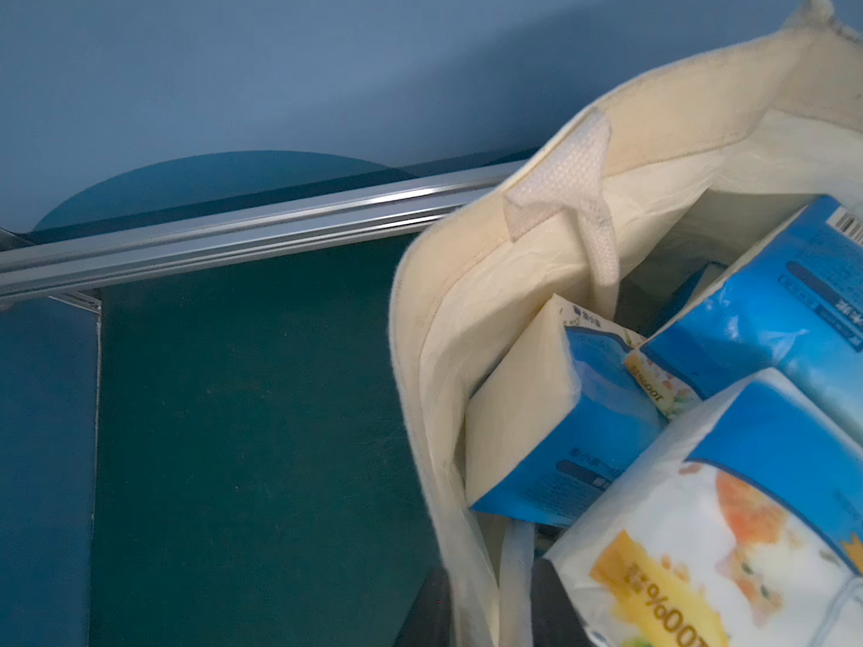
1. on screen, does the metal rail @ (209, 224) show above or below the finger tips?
above
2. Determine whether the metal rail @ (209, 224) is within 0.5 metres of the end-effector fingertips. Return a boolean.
true
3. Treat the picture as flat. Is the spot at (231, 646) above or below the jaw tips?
below
